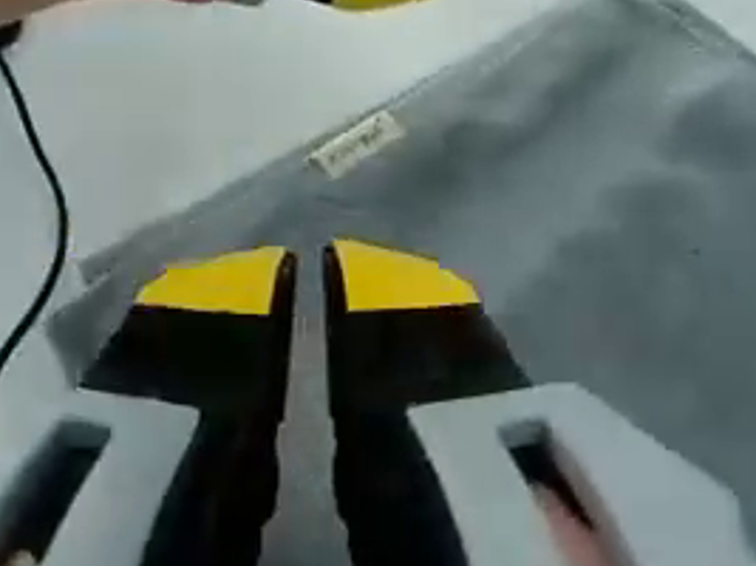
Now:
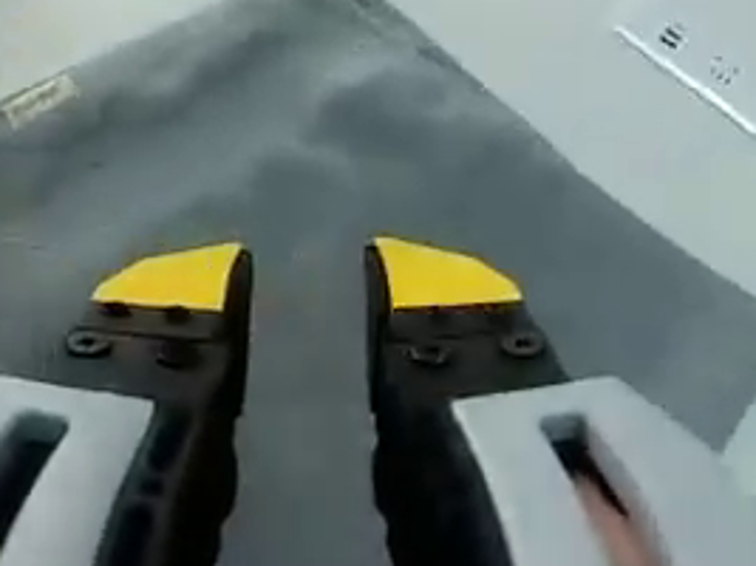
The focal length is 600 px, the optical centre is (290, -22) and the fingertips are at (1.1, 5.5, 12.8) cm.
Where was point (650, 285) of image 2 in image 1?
out of view
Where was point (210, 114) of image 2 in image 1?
[559, 140]
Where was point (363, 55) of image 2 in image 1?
[702, 64]
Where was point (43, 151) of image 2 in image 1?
[371, 204]
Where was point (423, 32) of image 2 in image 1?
[732, 37]
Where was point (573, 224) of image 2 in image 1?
out of view
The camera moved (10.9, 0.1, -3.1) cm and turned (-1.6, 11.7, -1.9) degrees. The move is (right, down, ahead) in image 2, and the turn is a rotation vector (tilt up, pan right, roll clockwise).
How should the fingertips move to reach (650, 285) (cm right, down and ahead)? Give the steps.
Same point in image 1: out of view, so can't triangulate
Estimated depth ≈ 20.8 cm
Right of the camera ≈ 16.2 cm
Down from the camera ≈ 13.9 cm
From the fingertips = (right, down, depth) − fingertips = (16.2, 13.9, 20.8) − (1.1, 5.5, 12.8) = (15.1, 8.4, 8.0) cm
Between the fingers? no
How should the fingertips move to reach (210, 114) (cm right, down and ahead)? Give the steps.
Same point in image 1: (559, 140)
Lens distortion: too large to triangulate
Estimated depth ≈ 29.5 cm
Right of the camera ≈ -4.0 cm
Down from the camera ≈ 6.9 cm
From the fingertips = (right, down, depth) − fingertips = (-4.0, 6.9, 29.5) − (1.1, 5.5, 12.8) = (-5.1, 1.4, 16.7) cm
Between the fingers? no
